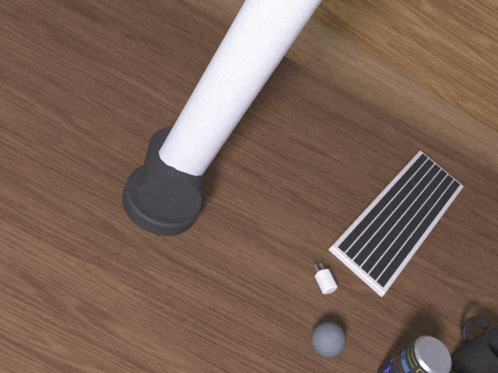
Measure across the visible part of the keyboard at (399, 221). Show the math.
Real size: about 12.8 cm
Opposite edges: (375, 199), (422, 242)
Apparent size = sqrt((422 - 375)^2 + (242 - 199)^2) = 64 px
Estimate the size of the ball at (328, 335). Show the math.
Real size: about 5.4 cm
Opposite edges: (328, 322), (328, 357)
Apparent size = 357 - 322 = 35 px
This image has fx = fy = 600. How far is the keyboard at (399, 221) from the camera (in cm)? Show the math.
Depth = focal length * real size / apparent size = 600 * 12.8 / 64 = 120.0 cm
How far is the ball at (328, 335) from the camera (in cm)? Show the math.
Depth = focal length * real size / apparent size = 600 * 5.4 / 35 = 92.6 cm
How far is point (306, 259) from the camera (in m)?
1.107
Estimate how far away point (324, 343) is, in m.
0.956
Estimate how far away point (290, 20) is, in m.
0.721
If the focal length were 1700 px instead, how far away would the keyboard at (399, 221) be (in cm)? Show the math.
Depth = focal length * real size / apparent size = 1700 * 12.8 / 64 = 340.0 cm
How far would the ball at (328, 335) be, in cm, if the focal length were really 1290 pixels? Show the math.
Depth = focal length * real size / apparent size = 1290 * 5.4 / 35 = 199.0 cm
